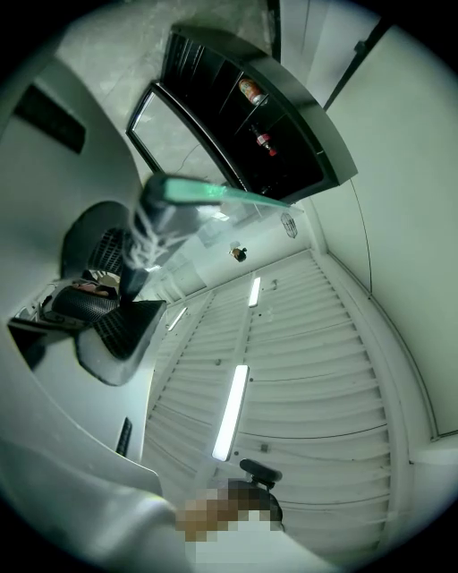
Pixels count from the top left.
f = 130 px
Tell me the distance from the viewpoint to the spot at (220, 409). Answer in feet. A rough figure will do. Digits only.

5

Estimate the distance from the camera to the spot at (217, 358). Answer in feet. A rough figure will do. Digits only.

8

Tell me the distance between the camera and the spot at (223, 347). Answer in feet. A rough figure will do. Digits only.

9

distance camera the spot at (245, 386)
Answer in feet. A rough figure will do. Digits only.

5

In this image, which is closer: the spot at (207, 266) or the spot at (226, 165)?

spot at (226, 165)

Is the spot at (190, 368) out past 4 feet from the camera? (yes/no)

Yes

